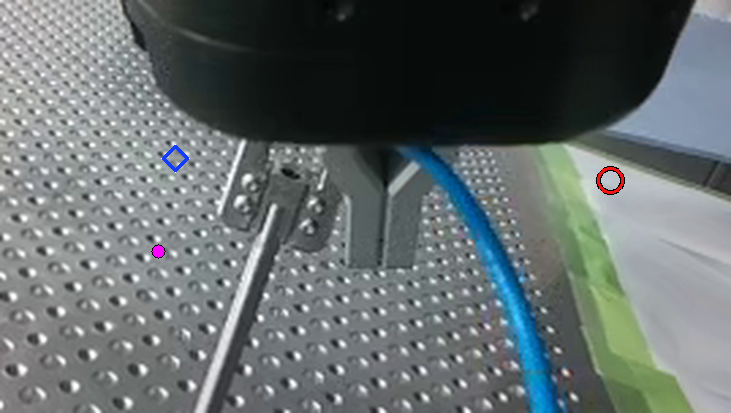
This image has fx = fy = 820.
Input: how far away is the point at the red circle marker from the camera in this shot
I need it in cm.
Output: ~78.8 centimeters
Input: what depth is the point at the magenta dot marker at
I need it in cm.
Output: ~39.9 centimeters
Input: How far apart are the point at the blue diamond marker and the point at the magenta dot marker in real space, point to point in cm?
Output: ~11.0 centimeters
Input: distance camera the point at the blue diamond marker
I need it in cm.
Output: ~49.6 centimeters
